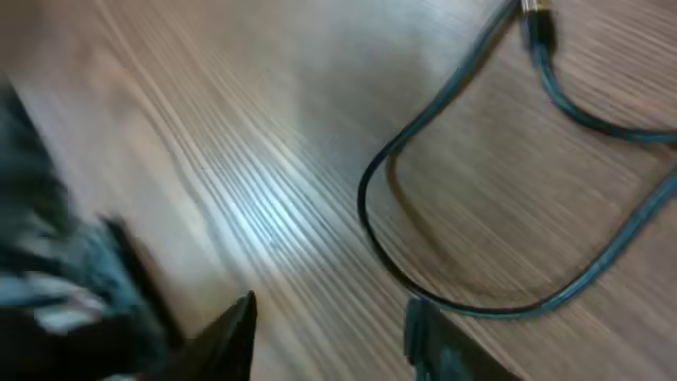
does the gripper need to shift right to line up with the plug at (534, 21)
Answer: Yep.
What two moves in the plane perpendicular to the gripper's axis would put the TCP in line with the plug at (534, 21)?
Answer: It's 10.9 centimetres to the right and 7.8 centimetres up.
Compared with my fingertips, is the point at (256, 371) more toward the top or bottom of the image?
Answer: The point at (256, 371) is nearer the bottom of the image than the fingertips.
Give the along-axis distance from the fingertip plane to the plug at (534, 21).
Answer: The plug at (534, 21) is 13.7 centimetres ahead.
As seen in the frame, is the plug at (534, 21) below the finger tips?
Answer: Nope.
